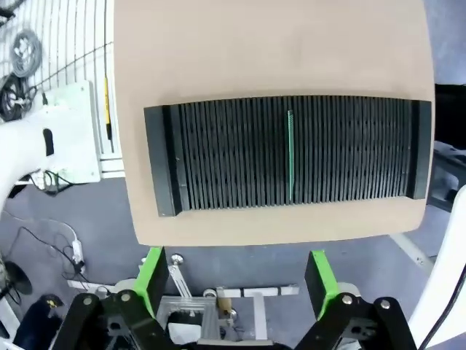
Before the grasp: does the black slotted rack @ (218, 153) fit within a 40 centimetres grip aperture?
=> Yes.
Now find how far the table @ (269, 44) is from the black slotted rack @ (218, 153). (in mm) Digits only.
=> 198
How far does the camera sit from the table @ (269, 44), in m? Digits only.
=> 0.379
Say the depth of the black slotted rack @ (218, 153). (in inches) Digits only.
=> 16.1
